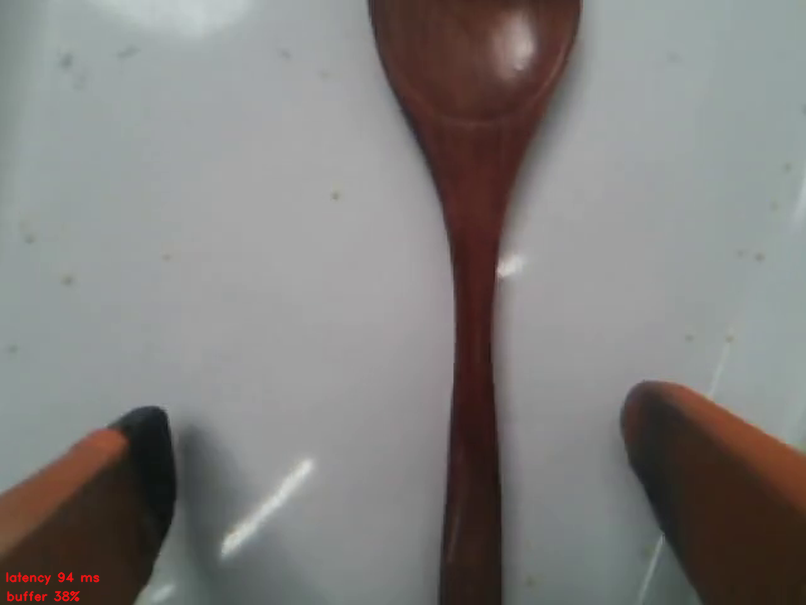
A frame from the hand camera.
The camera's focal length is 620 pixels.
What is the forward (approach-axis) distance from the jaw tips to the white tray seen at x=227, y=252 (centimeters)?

3 centimeters

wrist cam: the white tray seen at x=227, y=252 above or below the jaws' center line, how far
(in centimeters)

3 centimeters up

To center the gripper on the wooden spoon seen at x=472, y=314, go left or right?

right

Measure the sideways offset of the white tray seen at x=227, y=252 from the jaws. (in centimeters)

4 centimeters to the left

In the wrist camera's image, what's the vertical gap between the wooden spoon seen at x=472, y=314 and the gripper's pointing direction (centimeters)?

2 centimeters up

